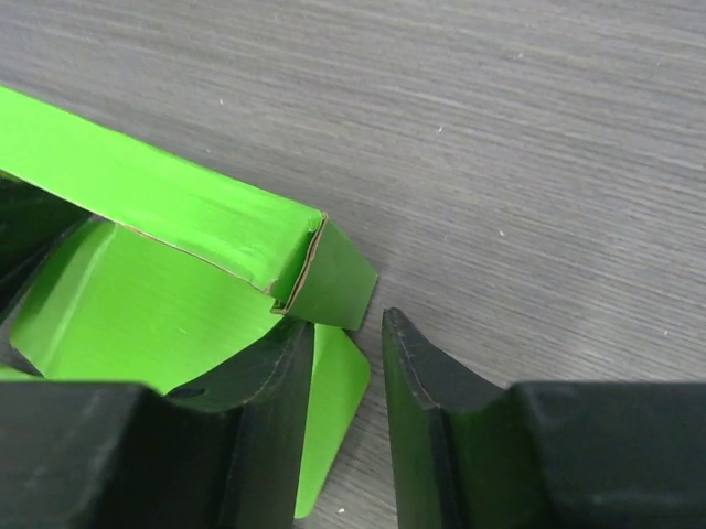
Guess how far the point at 378,24 is from the lens. Approximately 204 mm
Does the point at 94,363 lie beyond 350 mm of the camera? True or false? False
How much distance lies between the point at 455,382 and the point at 131,21, point to point? Approximately 252 mm
Distance of the point at 269,506 from the lens? Approximately 77 mm
Of the point at 552,224 and the point at 131,21, which is a longer way from the camera? The point at 131,21
Not the pixel distance, the real one: how far is the point at 378,24 from the point at 269,506? Approximately 204 mm
